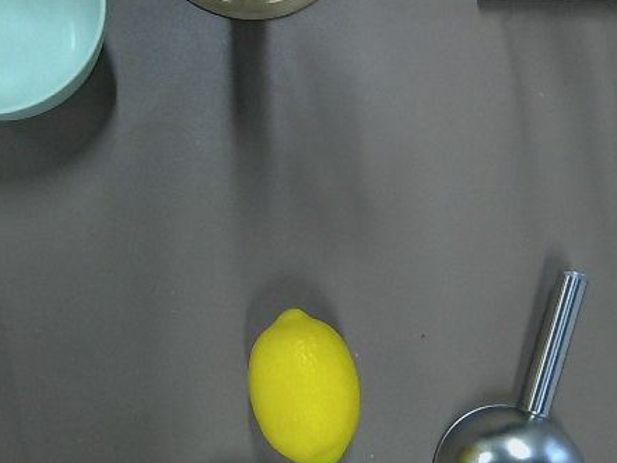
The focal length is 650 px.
Distance of point <335, 350> relative to point <438, 316>, in cm? A rough figure will do. Answer in a sentence.
A straight line from point <438, 316> to point <335, 350> would be 9 cm long.
Straight-line distance, point <342, 2> to point <451, 400>, in cm? A rough figure will do. Answer in a sentence.
From point <342, 2> to point <451, 400> it is 28 cm.
Measure the straight-line distance from point <95, 381> to point <207, 112>. Answer in cm. A rough figure will do. Answer in a sentence.
The straight-line distance between point <95, 381> and point <207, 112> is 19 cm.
Range to point <522, 171>, in cm? A rough figure will do. Answer in a sentence.
The range from the camera to point <522, 171> is 45 cm.
the depth at point <207, 112>, in cm? A rough figure will do. Answer in a sentence.
The depth of point <207, 112> is 44 cm.
